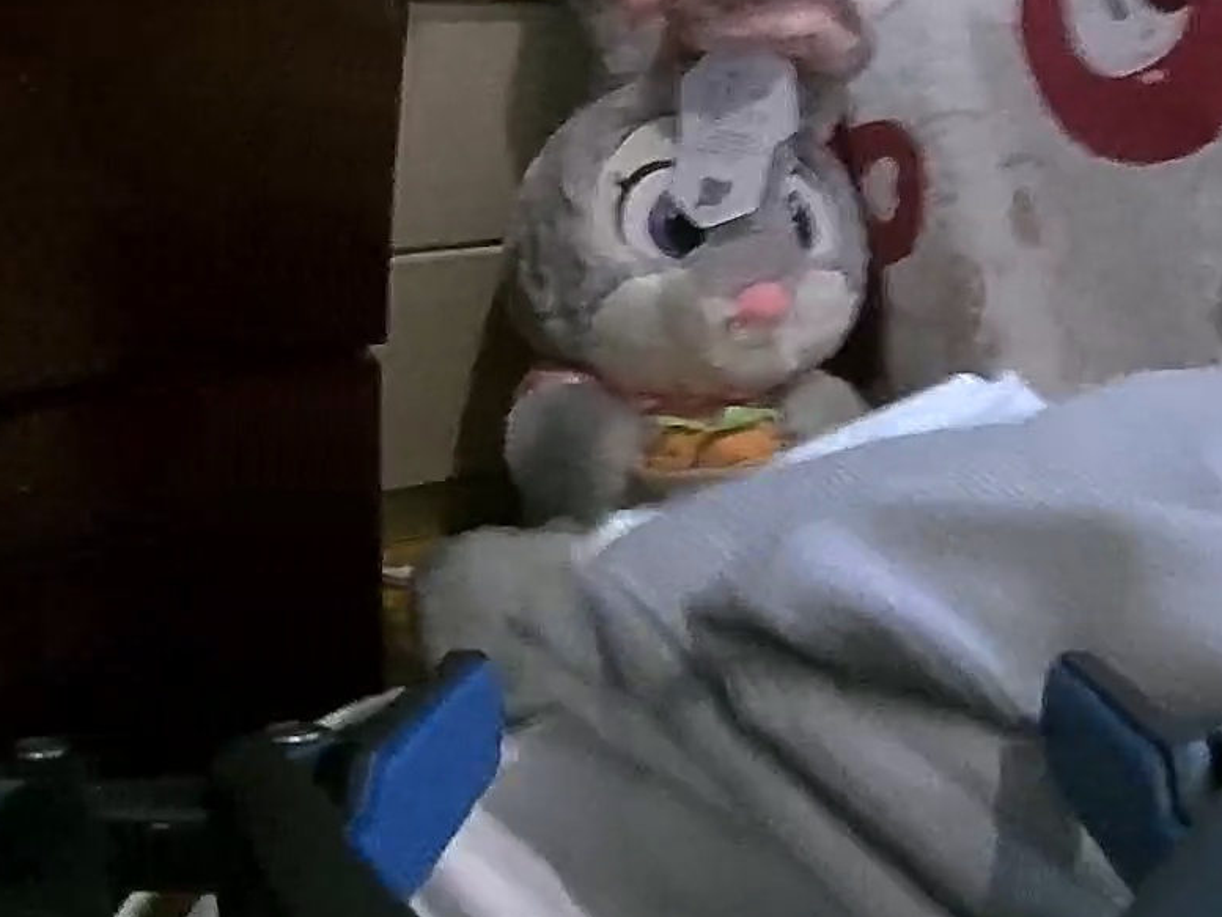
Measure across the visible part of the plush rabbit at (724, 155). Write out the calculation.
True size: about 15.9 cm
Edges: (541, 154), (835, 156)
Size in pixels = sqrt((835 - 541)^2 + (156 - 154)^2) = 294 px
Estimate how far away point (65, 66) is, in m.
0.27
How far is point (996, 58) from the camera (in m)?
0.66
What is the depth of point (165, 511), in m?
0.36
